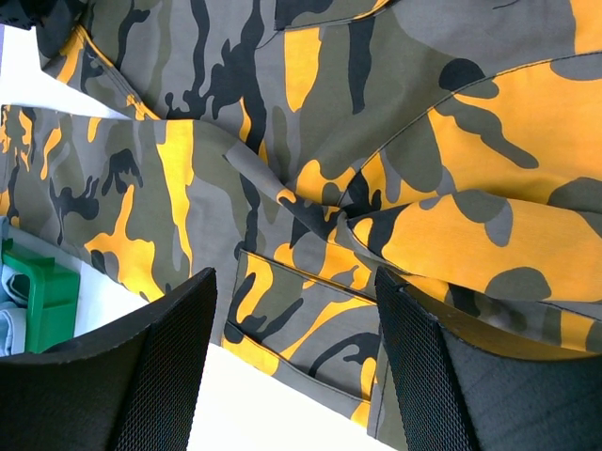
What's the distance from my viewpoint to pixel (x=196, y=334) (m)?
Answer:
0.120
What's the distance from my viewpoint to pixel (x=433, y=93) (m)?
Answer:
0.254
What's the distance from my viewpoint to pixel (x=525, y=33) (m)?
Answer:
0.228
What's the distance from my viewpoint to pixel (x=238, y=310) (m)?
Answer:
0.344
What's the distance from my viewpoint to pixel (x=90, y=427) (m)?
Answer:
0.063
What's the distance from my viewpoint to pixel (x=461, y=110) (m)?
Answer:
0.247
